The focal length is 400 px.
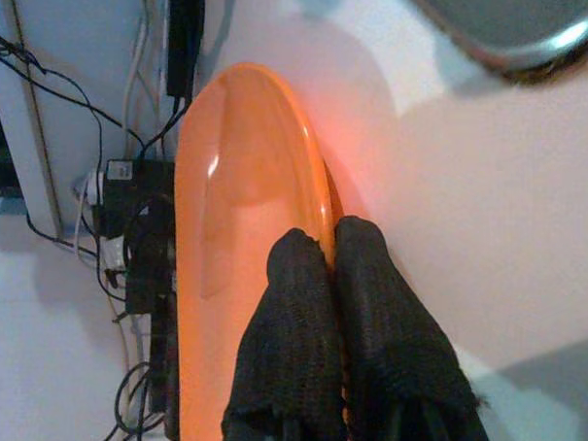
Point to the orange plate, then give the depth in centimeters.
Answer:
(233, 228), 22.9 centimeters

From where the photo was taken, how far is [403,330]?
0.218 ft

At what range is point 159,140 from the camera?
59.9cm

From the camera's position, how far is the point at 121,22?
47.1 centimetres

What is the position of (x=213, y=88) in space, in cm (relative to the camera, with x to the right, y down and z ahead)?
(-4.2, -6.8, 20.0)

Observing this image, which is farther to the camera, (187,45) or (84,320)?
(84,320)

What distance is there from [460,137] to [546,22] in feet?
0.082

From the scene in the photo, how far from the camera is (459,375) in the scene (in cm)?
6.6

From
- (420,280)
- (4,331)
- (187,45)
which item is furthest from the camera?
(4,331)

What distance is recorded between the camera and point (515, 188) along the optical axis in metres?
0.070

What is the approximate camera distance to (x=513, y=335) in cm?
7.1

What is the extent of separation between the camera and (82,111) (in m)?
0.552

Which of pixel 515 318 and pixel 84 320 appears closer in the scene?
pixel 515 318

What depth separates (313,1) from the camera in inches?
5.83

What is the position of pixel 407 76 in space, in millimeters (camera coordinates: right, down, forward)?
(28, -35, 95)

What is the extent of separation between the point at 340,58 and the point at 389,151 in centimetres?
4.3

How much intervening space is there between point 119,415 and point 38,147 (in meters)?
0.416

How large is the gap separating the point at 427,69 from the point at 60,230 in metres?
0.800
